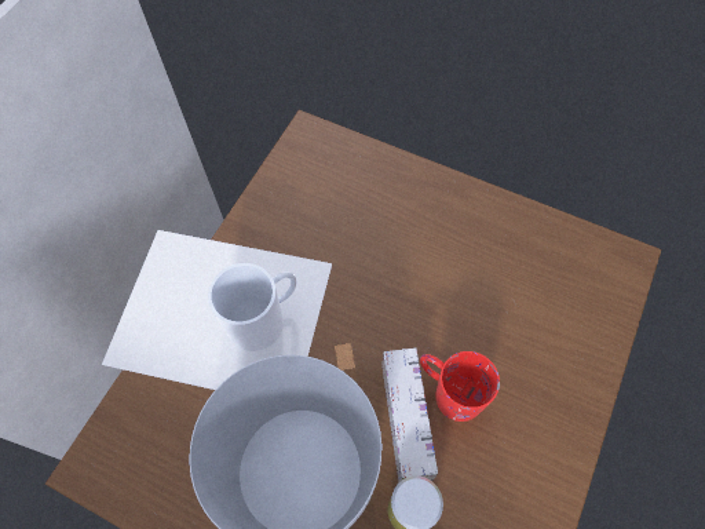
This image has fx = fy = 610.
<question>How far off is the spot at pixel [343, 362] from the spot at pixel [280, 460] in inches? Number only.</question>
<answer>7</answer>
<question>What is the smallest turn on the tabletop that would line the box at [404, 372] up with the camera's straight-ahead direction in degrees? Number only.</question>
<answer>5</answer>
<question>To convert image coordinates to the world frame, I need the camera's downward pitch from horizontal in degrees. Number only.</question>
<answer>63</answer>
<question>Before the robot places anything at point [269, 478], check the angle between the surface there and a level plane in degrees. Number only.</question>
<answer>0</answer>
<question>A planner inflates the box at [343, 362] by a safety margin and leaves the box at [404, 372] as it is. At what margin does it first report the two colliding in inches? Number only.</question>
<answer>2</answer>
